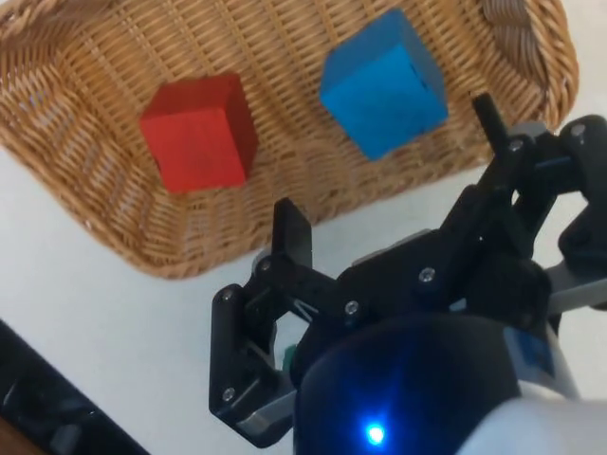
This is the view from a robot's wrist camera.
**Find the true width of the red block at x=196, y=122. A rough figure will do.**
7 centimetres

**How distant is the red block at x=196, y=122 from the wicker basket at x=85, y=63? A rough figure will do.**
10 centimetres

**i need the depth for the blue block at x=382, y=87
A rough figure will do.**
29 centimetres

